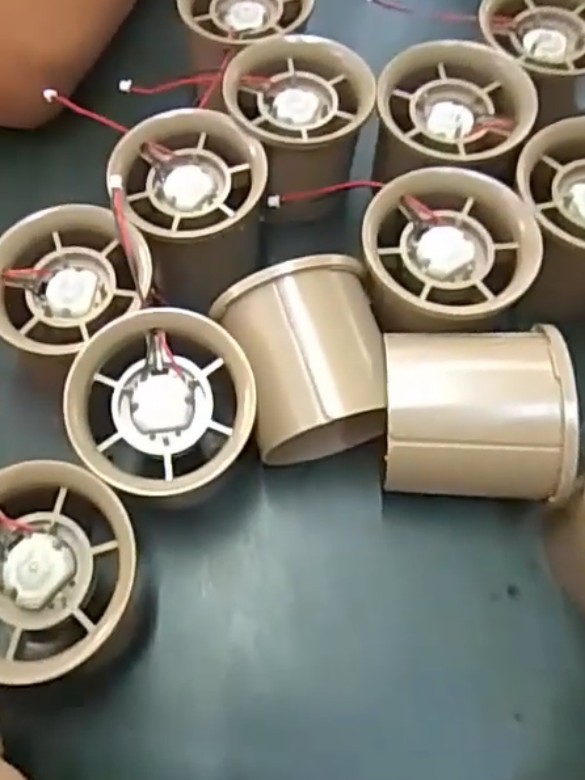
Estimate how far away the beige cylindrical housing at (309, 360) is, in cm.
24.9
